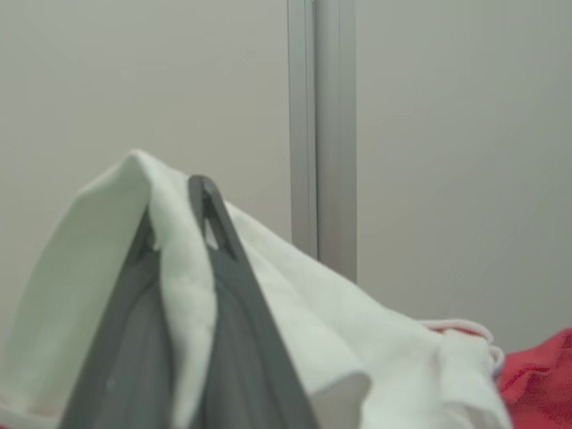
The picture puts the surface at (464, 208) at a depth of 51.3 cm.
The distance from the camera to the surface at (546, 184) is 55.9 cm.
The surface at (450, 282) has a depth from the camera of 51.4 cm.
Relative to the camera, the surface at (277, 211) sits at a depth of 42.2 cm.
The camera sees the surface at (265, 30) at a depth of 40.4 cm.
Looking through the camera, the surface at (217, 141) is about 39.0 cm away.
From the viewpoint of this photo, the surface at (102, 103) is 34.3 cm away.
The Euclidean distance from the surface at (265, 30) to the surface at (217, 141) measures 11.3 cm.
